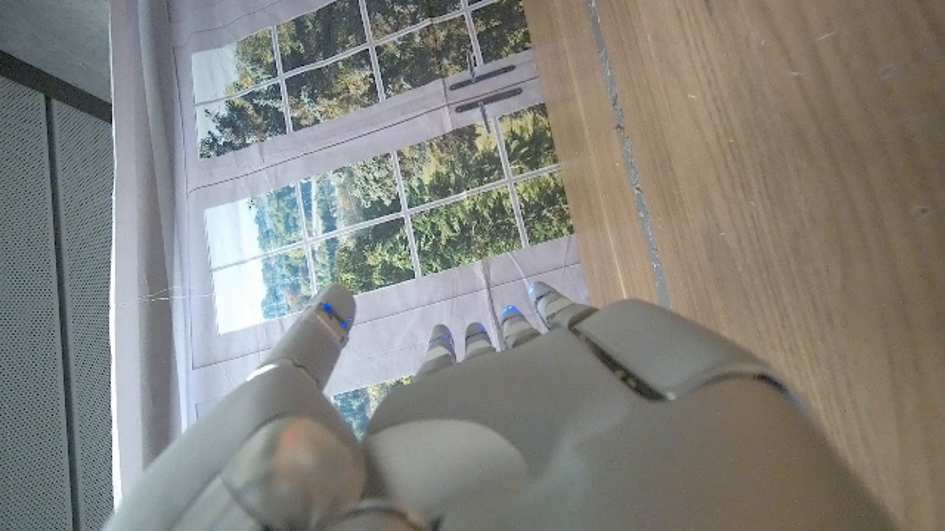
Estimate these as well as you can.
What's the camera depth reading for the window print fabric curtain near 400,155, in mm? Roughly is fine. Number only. 624
